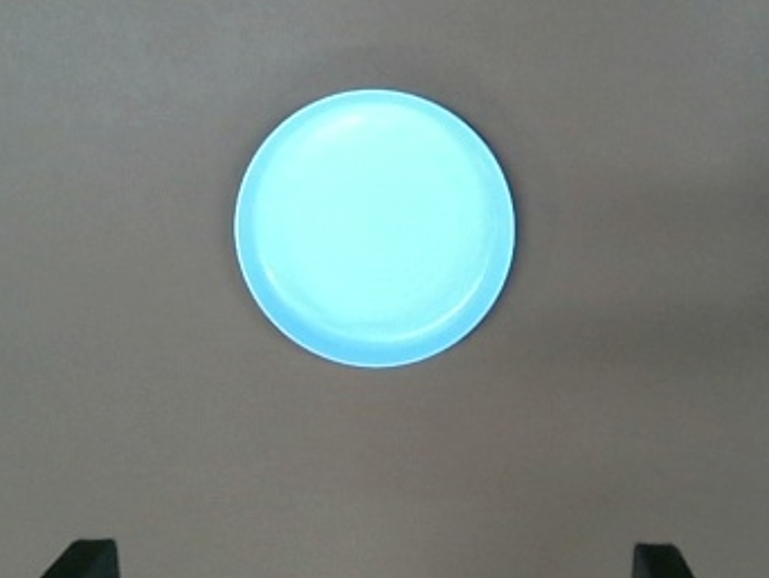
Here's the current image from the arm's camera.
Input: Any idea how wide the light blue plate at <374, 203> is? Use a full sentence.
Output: The light blue plate at <374, 203> has a width of 186 millimetres.
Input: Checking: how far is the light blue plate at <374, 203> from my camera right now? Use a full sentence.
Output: The image puts the light blue plate at <374, 203> at a depth of 589 millimetres.
